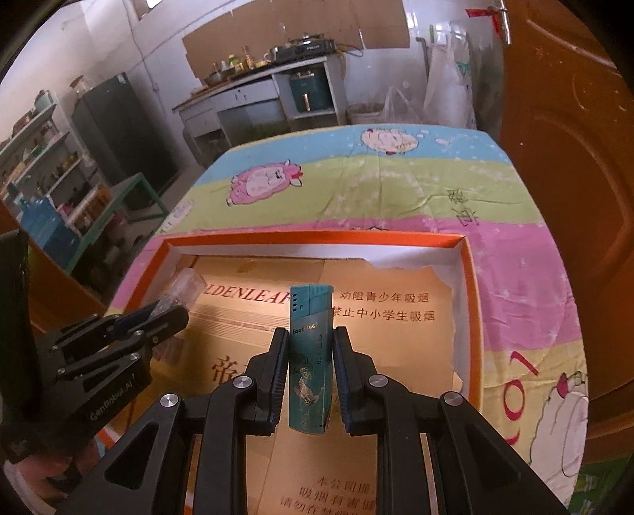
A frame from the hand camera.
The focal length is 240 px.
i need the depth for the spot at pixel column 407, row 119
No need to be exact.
Close to 88 centimetres.
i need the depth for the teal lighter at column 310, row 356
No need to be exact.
Close to 11 centimetres.
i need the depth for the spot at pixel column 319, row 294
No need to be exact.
Close to 12 centimetres.
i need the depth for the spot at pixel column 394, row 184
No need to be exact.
Close to 25 centimetres.
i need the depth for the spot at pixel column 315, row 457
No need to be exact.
Close to 12 centimetres.
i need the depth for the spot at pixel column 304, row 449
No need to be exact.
Close to 12 centimetres.
